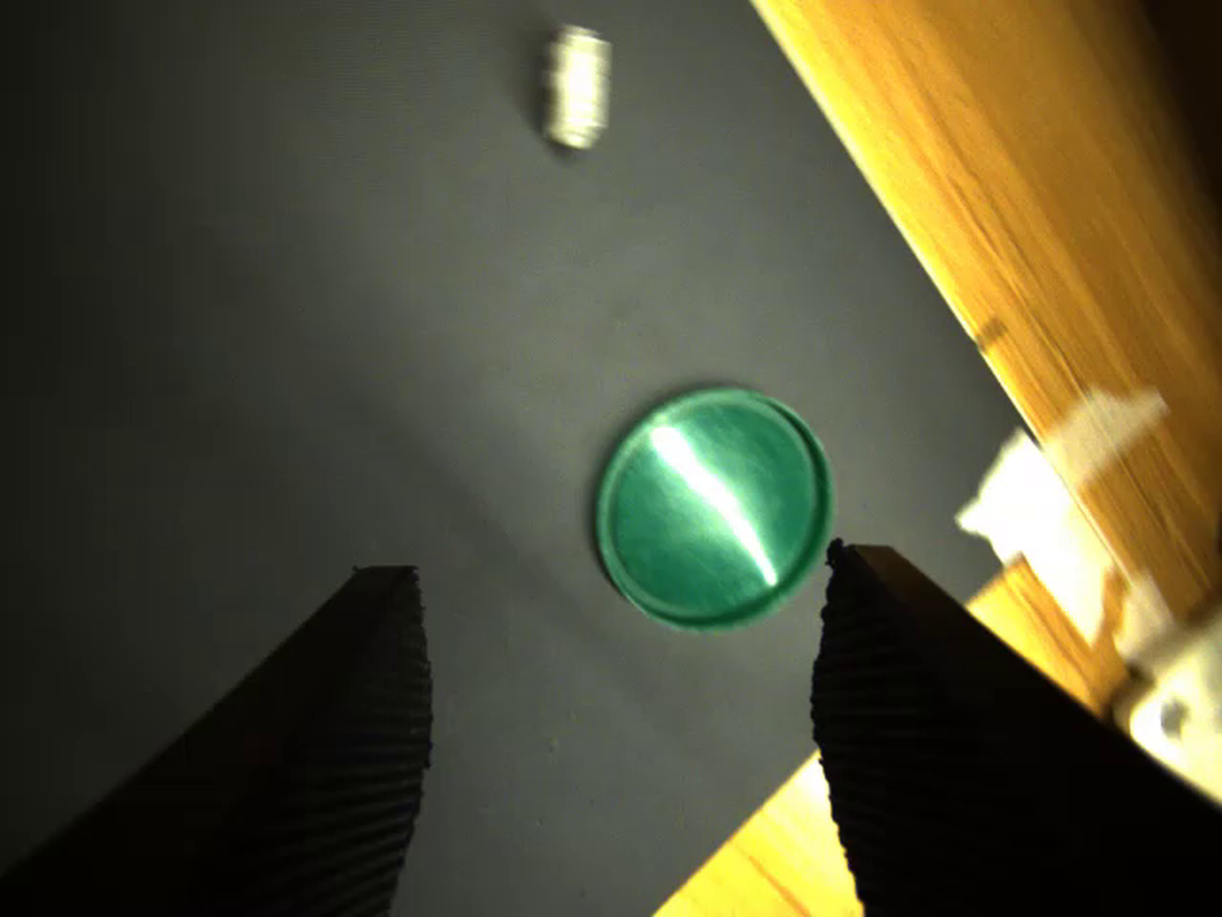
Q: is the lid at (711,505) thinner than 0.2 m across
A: Yes
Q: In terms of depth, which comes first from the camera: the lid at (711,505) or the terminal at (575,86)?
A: The terminal
